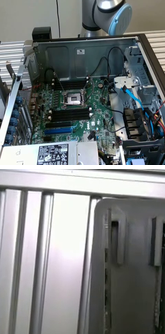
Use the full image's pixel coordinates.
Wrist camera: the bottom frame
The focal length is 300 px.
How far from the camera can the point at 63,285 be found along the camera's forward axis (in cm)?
24.8

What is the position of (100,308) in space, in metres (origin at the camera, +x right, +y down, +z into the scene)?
(0.014, 0.045, 0.240)

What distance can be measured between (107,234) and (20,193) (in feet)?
0.271

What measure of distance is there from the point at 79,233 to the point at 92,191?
35mm

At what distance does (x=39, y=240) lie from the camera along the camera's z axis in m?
0.252

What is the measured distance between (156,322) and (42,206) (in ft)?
0.424

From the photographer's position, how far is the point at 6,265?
0.253 m

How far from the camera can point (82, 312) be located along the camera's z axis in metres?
0.248

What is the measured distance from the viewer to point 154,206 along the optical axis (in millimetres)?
237

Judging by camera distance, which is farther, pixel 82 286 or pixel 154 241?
pixel 82 286

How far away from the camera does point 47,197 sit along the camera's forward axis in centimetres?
25.1

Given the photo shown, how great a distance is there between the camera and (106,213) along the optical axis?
0.777 ft

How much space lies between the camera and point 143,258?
0.238 m

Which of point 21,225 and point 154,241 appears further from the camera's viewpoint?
point 21,225

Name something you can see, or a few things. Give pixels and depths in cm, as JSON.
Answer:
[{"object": "ram", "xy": [156, 295], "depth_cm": 23.2}]

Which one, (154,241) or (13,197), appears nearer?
(154,241)

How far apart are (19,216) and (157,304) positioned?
0.429 feet

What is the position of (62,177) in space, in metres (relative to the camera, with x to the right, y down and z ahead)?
(-0.016, -0.060, 0.247)
